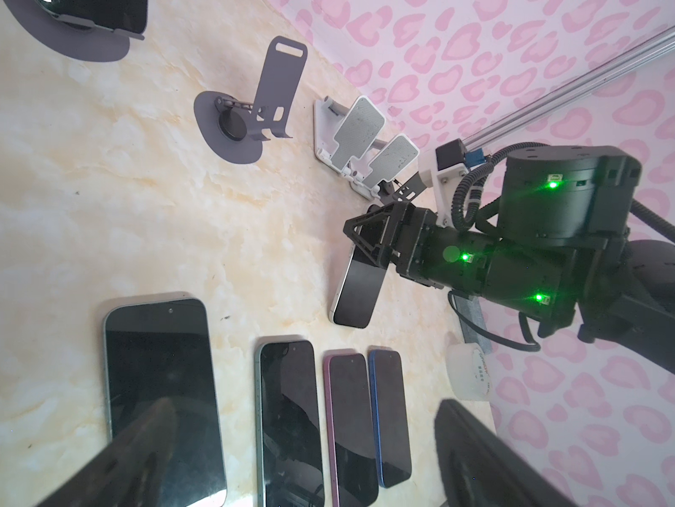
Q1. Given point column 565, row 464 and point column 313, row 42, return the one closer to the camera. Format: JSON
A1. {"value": "point column 313, row 42"}

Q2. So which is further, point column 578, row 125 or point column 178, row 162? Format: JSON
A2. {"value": "point column 578, row 125"}

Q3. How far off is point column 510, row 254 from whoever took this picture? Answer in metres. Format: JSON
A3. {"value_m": 0.26}

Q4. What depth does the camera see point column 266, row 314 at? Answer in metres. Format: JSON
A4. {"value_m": 0.28}

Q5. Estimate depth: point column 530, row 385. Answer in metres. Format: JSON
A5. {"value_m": 0.71}

